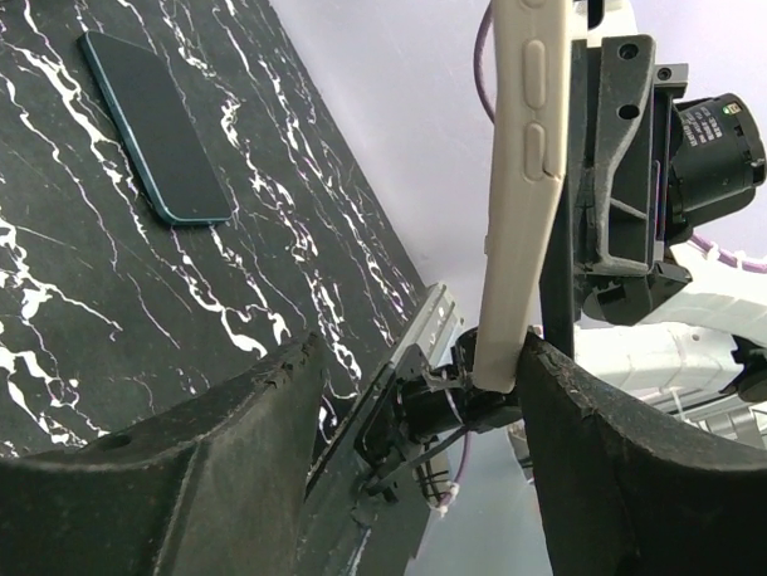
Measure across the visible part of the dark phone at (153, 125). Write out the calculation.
True span: about 14.7 cm
Endpoints: (112, 37), (200, 225)
Span in the image = sqrt((200 - 112)^2 + (225 - 37)^2) = 208 px
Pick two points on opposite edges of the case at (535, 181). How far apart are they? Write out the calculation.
True span: about 1.4 cm
Endpoints: (490, 180), (562, 183)
Span in the image = sqrt((562 - 490)^2 + (183 - 180)^2) = 72 px
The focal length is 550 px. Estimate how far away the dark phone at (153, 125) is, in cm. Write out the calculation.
Depth = focal length * true span / span in the image = 550 * 14.7 / 208 = 38.9 cm
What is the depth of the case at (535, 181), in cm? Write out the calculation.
Depth = focal length * true span / span in the image = 550 * 1.4 / 72 = 10.7 cm
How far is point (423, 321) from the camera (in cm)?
69.5
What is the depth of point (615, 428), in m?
0.080
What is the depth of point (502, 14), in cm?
8.6
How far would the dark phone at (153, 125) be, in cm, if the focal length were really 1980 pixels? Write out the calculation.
Depth = focal length * true span / span in the image = 1980 * 14.7 / 208 = 139.9 cm
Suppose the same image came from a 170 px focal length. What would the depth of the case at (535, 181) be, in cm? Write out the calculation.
Depth = focal length * true span / span in the image = 170 * 1.4 / 72 = 3.3 cm
